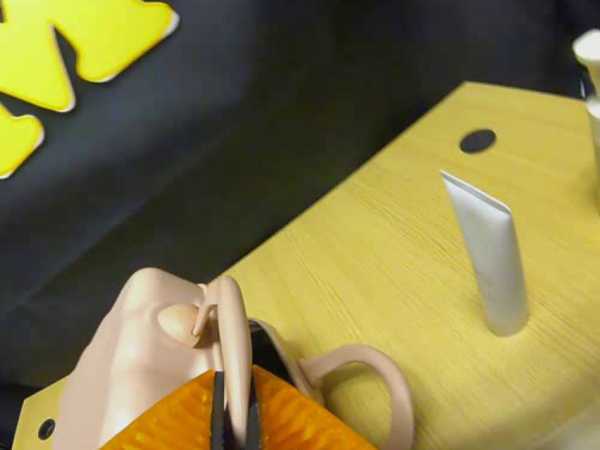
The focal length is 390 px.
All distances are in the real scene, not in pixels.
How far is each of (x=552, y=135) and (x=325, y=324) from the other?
1.271 ft

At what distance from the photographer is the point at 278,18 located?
405mm

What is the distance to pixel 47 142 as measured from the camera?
1.241 feet

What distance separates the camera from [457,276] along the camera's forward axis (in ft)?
1.153

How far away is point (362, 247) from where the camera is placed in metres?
0.455

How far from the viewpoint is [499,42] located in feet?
1.807

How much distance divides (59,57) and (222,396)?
1.463 ft

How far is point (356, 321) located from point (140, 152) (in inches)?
13.22

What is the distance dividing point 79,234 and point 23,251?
9.5 centimetres

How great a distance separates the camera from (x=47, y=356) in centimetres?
51.0

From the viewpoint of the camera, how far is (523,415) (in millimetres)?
213

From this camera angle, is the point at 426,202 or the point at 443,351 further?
the point at 426,202

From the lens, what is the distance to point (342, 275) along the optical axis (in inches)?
17.31

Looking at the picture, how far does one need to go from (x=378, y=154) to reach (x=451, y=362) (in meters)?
0.378

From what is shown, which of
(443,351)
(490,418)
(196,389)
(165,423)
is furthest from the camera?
(443,351)

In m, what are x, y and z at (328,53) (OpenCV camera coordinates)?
(0.045, -0.252, 0.448)

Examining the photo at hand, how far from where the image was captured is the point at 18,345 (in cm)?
48.1

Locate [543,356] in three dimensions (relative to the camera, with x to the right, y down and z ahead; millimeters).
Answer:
(200, 119, 241)

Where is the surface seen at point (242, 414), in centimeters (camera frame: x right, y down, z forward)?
(-1.6, 7.1, 11.0)

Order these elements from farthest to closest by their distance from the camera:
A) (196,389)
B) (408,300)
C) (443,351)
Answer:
(408,300) → (443,351) → (196,389)

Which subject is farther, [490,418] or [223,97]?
[223,97]

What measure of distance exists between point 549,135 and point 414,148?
208 millimetres

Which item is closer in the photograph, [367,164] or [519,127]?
[519,127]
